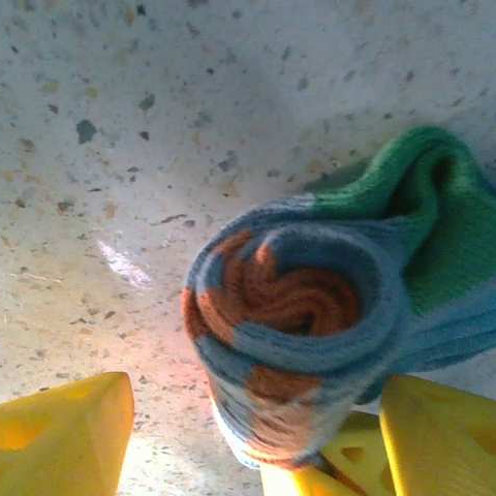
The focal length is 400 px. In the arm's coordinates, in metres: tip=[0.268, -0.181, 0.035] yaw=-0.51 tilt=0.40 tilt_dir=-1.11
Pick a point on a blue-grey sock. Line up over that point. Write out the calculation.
Blue-grey sock: at (281, 300)
Where the gripper would land: (255, 395)
Offset right in the image ≈ 0.006 m
Offset up in the image ≈ 0.028 m
Image right, in the arm's axes = (cos(yaw), sin(yaw)) = (cos(-0.51), sin(-0.51)) = (0.873, -0.488)
Image up, in the arm's axes = (-sin(yaw), cos(yaw)) = (0.488, 0.873)
Move = offset right × image right + offset up × image up = 0.006 × (0.873, -0.488) + 0.028 × (0.488, 0.873) = (0.019, 0.022) m
Target = tip + move = (0.268, -0.181) + (0.019, 0.022) = (0.287, -0.159) m
Length of the move = √(0.019² + 0.022²) = 0.029 m
Lined up before the move (within 0.02 m)? 0.029 ≥ 0.02, so no
